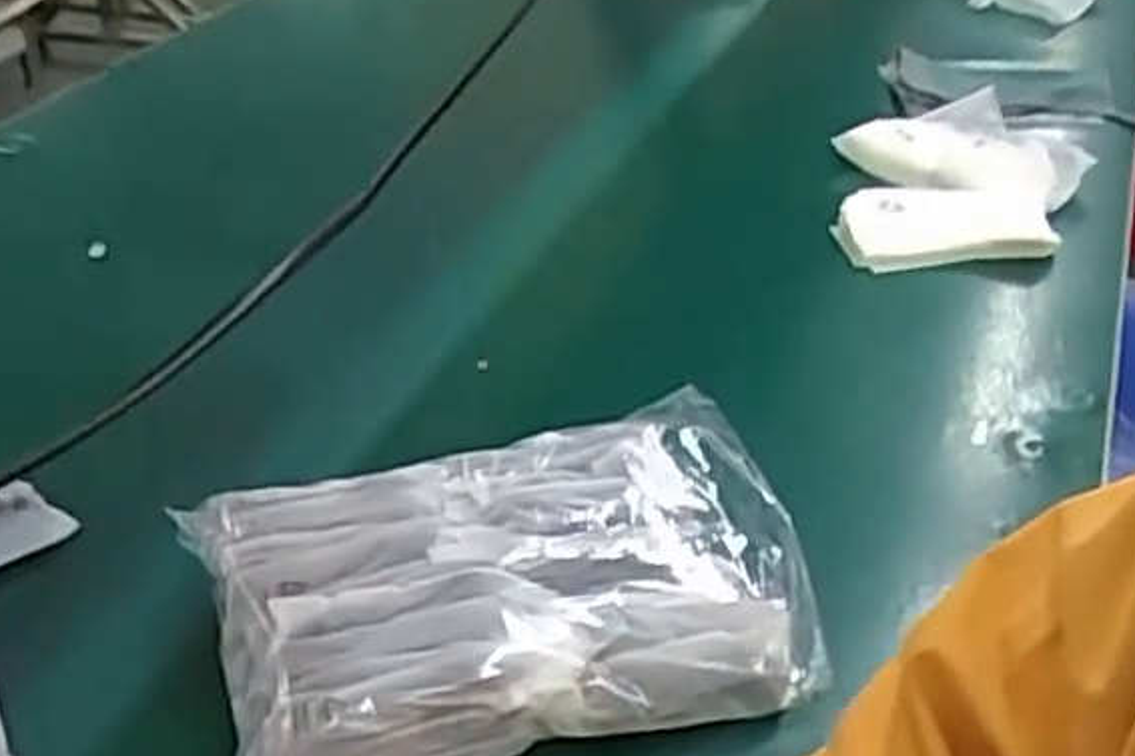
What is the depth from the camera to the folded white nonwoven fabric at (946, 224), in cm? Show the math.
Opposite edges: (833, 235), (1059, 235)
Real size across the view ≈ 19.5 cm
Size in the image = 1059 − 833 = 226 px
Focal length ≈ 1300 px
Distance from the camera = focal length × real size ÷ size in the image = 1300 × 19.5 ÷ 226 = 112.2 cm
